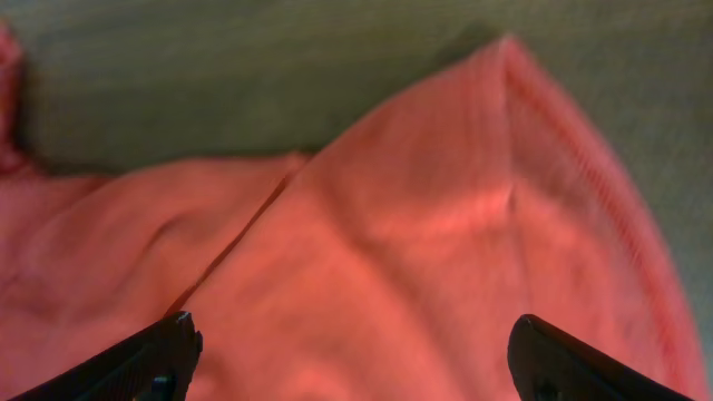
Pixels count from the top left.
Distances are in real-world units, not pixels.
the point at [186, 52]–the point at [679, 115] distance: 9.1 inches.
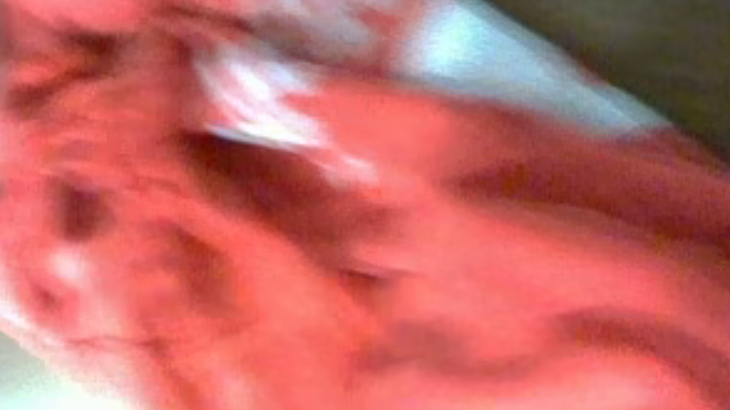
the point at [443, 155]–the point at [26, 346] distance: 14.0 inches.
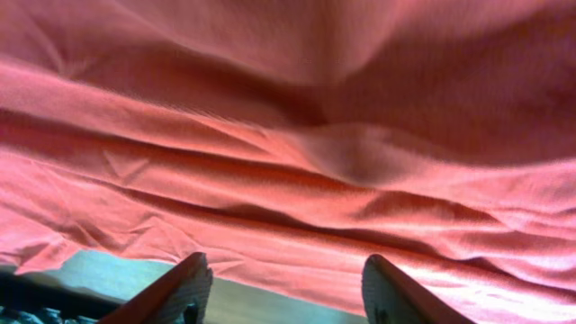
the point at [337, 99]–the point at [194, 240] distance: 5.8 inches.
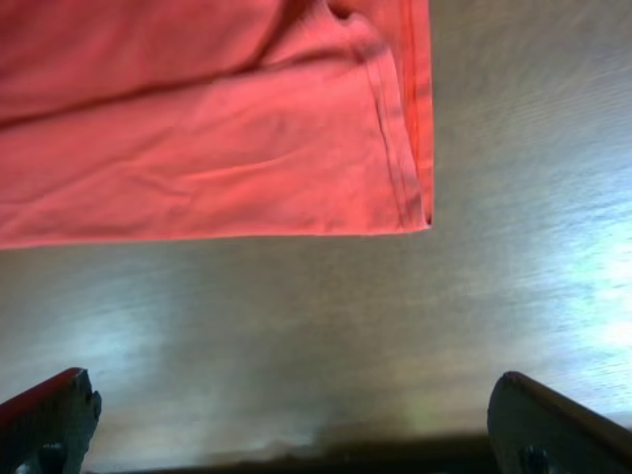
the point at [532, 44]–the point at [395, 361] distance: 8.6 inches.
